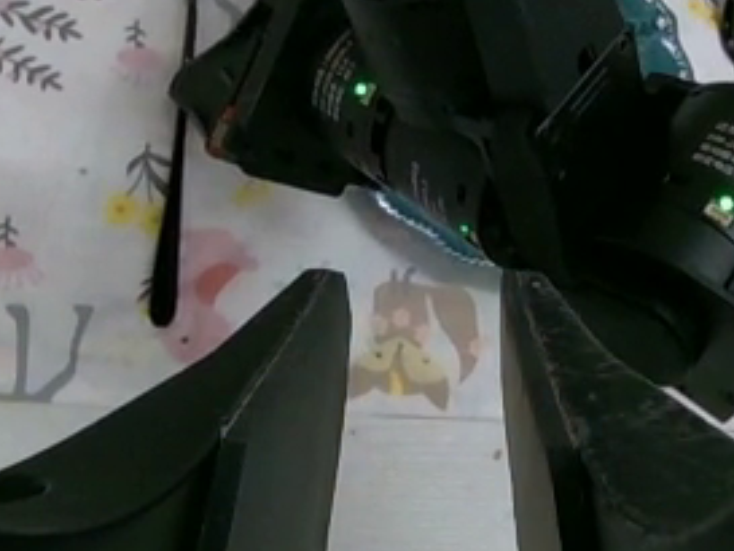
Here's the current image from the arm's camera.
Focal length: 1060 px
Query: how far away is the point at (326, 399) from the camera in this shot
Report lengths in millimeters.
Result: 128mm.
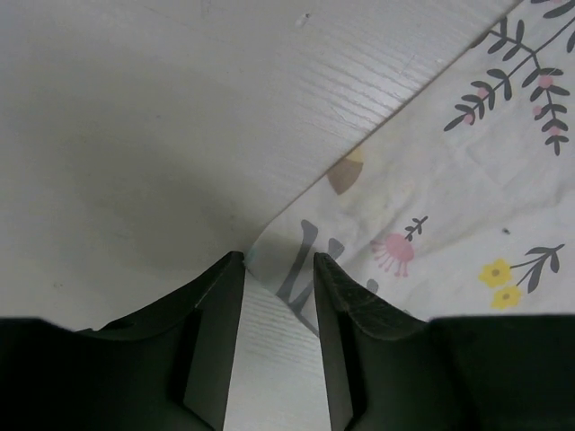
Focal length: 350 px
Query: how far away is the point at (4, 234) from the camera in this shot
Report lengths in millimeters.
Result: 142mm.
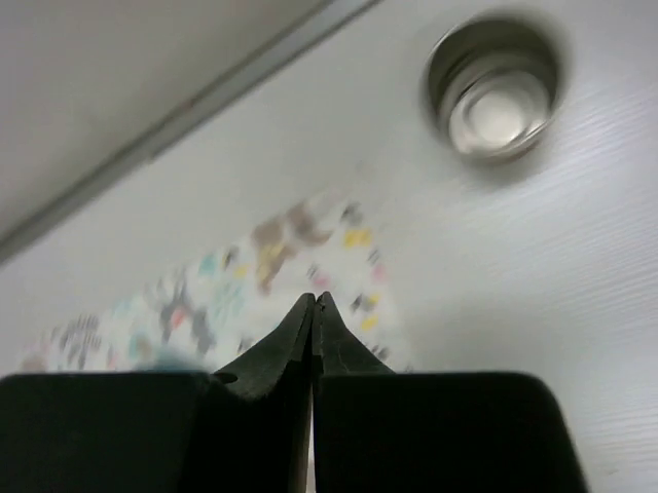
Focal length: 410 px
Query: how far away is the point at (356, 124) from the camera in this shot
Report lengths in millimeters.
Result: 335mm.
